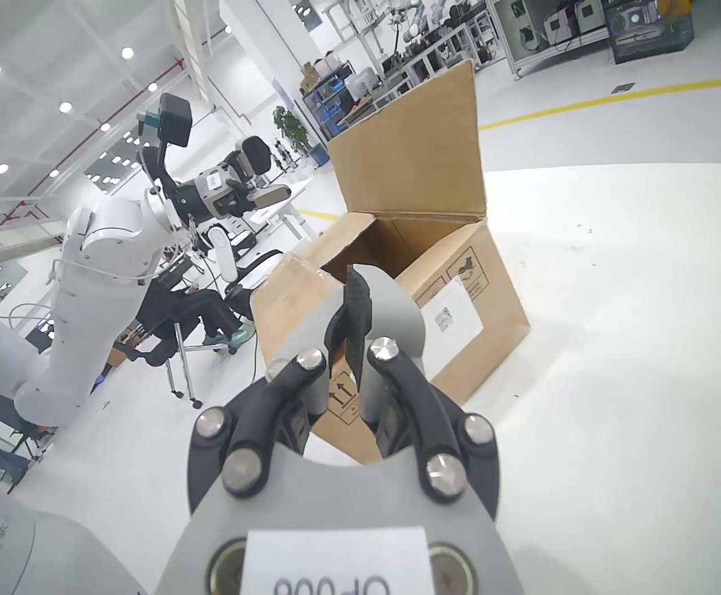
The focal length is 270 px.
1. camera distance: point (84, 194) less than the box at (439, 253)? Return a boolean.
false
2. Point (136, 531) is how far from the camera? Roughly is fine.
1413 millimeters
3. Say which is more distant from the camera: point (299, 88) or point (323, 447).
point (299, 88)
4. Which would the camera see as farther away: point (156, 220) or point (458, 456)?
point (156, 220)
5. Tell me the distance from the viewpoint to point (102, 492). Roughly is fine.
1908 millimeters
